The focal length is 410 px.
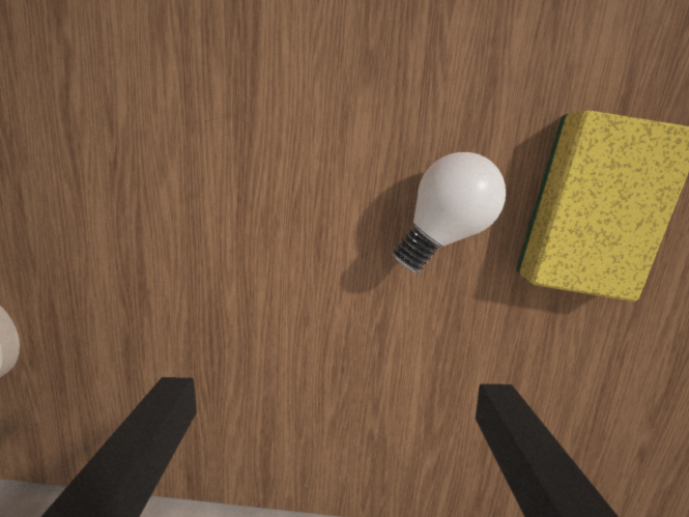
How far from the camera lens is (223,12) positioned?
0.891 feet

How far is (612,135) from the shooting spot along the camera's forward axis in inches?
10.02

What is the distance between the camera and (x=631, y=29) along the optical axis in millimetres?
267

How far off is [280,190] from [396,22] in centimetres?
13.7

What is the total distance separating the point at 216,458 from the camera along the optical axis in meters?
0.367

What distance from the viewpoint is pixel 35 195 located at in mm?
309

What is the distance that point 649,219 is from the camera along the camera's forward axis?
267 millimetres

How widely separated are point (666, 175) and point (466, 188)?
13.1 cm

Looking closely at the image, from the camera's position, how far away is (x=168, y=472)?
1.224 ft

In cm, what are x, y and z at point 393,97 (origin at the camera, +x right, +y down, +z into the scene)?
(3.3, -11.1, 28.2)

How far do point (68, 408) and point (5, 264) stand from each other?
0.138 m

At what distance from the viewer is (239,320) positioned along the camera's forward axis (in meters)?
0.330

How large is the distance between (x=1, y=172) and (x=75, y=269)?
89 millimetres

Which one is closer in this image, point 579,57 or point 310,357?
point 579,57

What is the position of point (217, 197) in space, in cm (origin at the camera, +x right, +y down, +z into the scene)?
(-9.6, -4.6, 30.4)

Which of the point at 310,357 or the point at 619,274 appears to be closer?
the point at 619,274

